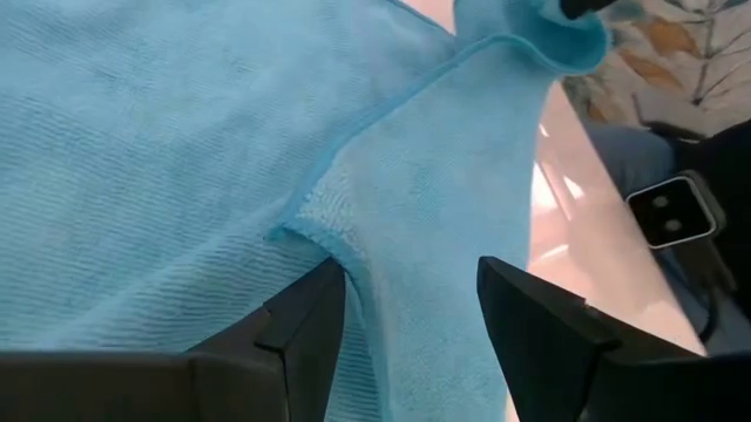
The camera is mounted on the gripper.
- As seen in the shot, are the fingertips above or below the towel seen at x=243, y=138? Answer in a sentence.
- The fingertips appear below the towel seen at x=243, y=138 in the shot.
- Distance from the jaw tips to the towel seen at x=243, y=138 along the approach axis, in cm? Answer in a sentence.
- In the gripper's forward direction, the gap from the tips to the towel measures 6.8 cm.
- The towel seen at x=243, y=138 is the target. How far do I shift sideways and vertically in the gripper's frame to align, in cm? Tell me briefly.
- Go 6.9 cm to the left and 3.0 cm up.
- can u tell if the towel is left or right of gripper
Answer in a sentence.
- Compared with the jaws, the towel is off to the left.
